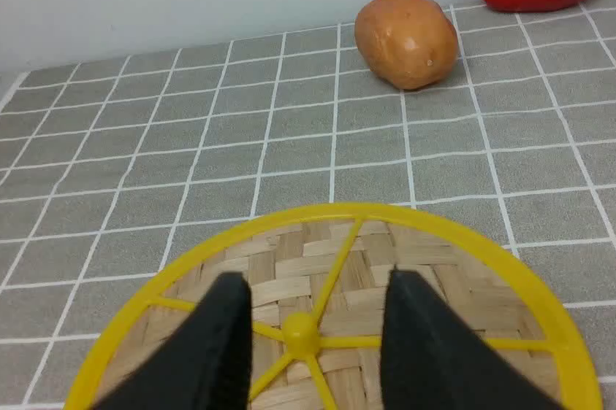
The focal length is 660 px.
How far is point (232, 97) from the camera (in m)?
0.492
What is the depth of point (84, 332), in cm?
33.1
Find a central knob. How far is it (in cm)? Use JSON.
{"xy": [301, 327], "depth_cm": 26.9}
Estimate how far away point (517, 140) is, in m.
0.392
